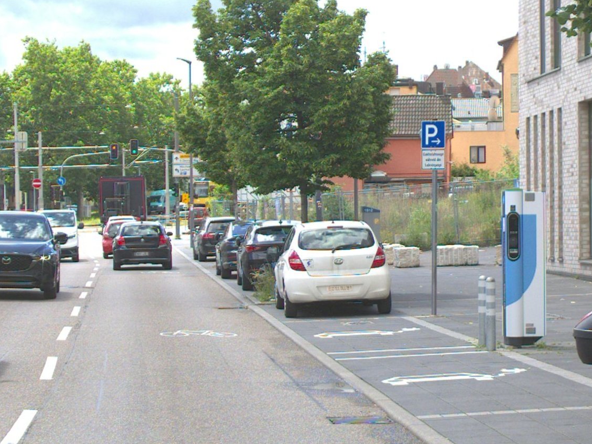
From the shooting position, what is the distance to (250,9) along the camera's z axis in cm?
3430

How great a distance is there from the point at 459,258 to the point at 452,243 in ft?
29.7

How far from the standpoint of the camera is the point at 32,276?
3401cm

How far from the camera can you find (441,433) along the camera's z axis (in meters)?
13.4

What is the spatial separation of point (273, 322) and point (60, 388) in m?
11.0

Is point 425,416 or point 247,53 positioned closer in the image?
point 425,416

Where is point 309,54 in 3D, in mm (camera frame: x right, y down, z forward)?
(254, -2990, 32511)

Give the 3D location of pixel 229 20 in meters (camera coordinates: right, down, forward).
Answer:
(-1.23, -3.69, 33.37)

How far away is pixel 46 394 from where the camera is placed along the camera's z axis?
54.0ft

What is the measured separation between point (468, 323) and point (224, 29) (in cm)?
1025

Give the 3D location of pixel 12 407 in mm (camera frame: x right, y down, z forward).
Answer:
(-2407, 1563, 15284)

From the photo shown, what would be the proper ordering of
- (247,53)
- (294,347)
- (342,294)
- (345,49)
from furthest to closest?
(247,53) > (345,49) > (342,294) > (294,347)

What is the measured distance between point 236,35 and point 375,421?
1985 cm

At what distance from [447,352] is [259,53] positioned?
14844 mm

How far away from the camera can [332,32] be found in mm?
33804

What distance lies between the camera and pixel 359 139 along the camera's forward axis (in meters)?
32.6

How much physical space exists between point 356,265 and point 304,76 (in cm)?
670

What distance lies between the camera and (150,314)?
29186mm

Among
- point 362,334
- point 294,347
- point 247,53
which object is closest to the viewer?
point 294,347

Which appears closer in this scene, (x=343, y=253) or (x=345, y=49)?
(x=343, y=253)

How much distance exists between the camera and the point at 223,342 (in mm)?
23344

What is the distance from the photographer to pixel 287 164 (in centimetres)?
3305
